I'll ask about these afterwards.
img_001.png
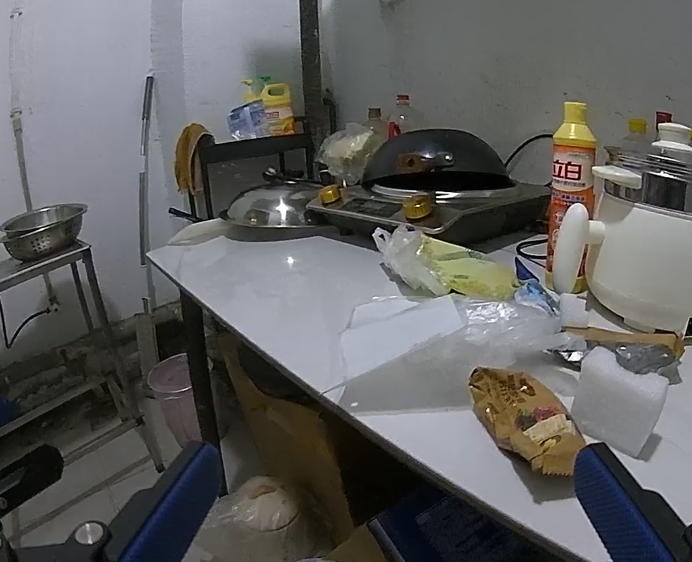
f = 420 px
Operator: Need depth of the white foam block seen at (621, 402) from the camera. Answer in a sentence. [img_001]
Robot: The distance between the lens and the white foam block seen at (621, 402) is 21.5cm.
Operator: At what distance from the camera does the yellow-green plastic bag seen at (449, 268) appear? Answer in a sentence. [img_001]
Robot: The yellow-green plastic bag seen at (449, 268) has a depth from the camera of 41.1cm.
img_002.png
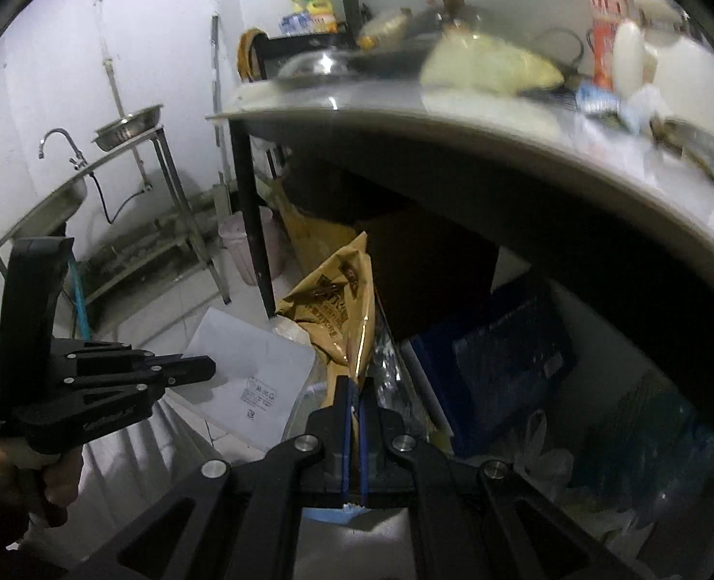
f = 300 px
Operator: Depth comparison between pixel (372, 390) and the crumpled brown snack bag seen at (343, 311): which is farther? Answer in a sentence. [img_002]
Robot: Between pixel (372, 390) and the crumpled brown snack bag seen at (343, 311), the more distant from the lens is the crumpled brown snack bag seen at (343, 311).
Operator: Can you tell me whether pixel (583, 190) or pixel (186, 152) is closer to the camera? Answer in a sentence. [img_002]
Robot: From the camera's viewpoint, the closer of pixel (583, 190) and pixel (186, 152) is pixel (583, 190).
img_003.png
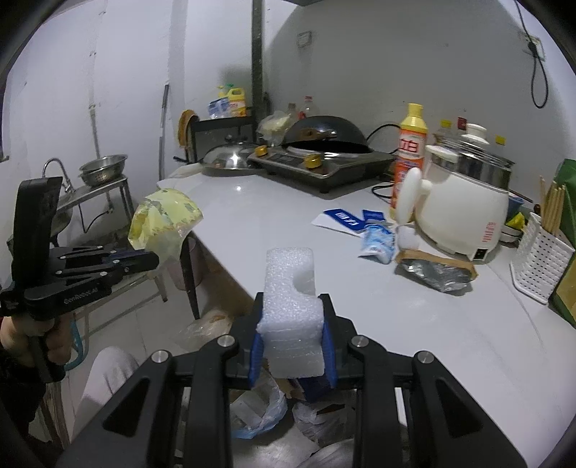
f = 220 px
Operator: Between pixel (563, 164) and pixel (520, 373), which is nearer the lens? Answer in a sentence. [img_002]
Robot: Weighing pixel (520, 373) against pixel (563, 164) for camera distance, the nearer is pixel (563, 164).
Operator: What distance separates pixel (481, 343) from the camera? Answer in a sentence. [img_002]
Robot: Looking through the camera, pixel (481, 343) is about 36.1cm away.
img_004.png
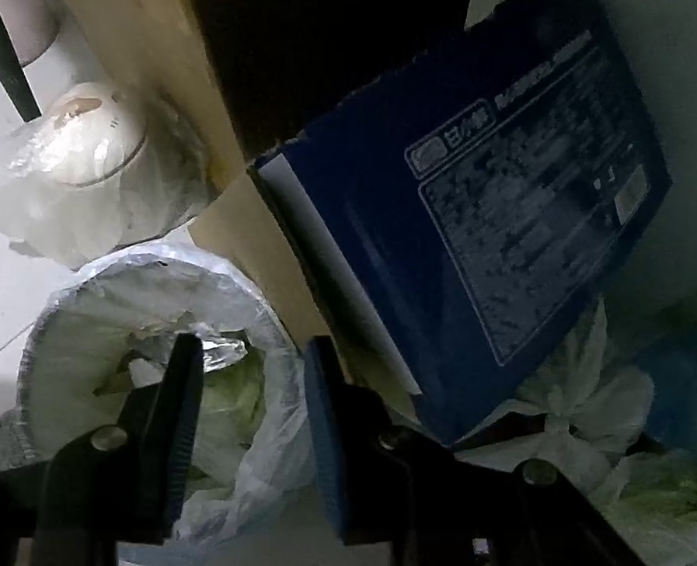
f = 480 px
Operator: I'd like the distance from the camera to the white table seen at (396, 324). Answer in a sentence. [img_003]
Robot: The white table seen at (396, 324) has a depth from the camera of 20.8cm.
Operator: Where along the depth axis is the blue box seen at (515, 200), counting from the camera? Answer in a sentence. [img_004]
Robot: The estimated depth of the blue box seen at (515, 200) from the camera is 23.8cm.
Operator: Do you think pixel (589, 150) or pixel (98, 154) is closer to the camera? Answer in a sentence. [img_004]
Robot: Comparing pixel (589, 150) and pixel (98, 154), the smaller distance from the camera belongs to pixel (589, 150).
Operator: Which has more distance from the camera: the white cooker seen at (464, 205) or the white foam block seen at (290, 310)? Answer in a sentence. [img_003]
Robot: Of the two, the white foam block seen at (290, 310) and the white cooker seen at (464, 205), the farther is the white cooker.
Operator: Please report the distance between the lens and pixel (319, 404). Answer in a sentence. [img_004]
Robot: The z-distance from the camera to pixel (319, 404) is 9.7cm.
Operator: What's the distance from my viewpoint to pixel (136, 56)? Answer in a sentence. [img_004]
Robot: The scene depth at pixel (136, 56) is 48.7cm.
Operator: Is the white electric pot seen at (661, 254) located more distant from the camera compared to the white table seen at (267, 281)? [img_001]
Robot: No
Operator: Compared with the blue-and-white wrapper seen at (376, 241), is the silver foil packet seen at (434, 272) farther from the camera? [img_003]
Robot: No
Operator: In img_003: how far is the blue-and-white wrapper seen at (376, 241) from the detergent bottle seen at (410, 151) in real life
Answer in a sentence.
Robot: A string stretched from the detergent bottle seen at (410, 151) to the blue-and-white wrapper seen at (376, 241) would measure 18.5cm.
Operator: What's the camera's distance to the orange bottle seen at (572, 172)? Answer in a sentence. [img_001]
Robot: From the lens, the orange bottle seen at (572, 172) is about 41.2cm away.
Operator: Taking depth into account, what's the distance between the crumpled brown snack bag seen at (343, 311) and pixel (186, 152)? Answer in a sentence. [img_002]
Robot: Taking depth into account, the crumpled brown snack bag seen at (343, 311) and pixel (186, 152) are 154.3cm apart.
